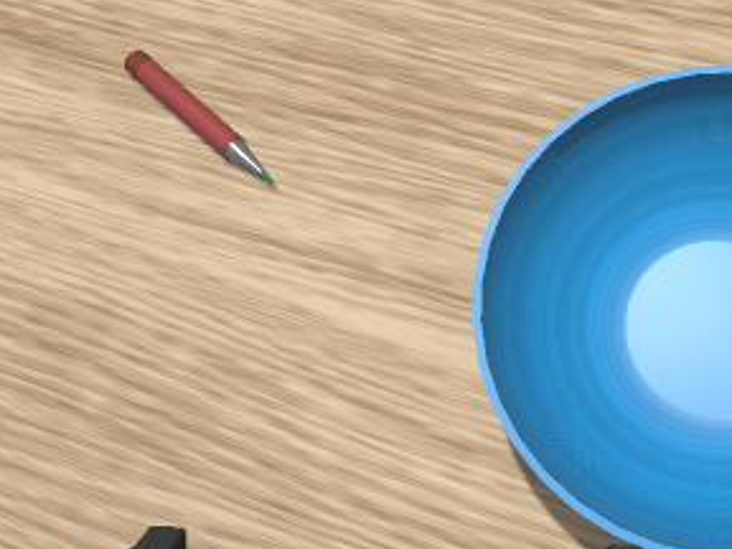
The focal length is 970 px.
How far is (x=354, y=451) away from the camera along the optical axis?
39.7 cm

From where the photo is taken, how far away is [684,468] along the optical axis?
0.346 meters

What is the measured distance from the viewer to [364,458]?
0.395 metres

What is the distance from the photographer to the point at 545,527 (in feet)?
1.207

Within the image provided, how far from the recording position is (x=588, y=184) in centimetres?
36.7

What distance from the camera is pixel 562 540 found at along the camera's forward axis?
0.365 meters

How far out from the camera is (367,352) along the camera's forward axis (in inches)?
15.96

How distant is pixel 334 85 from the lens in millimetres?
439
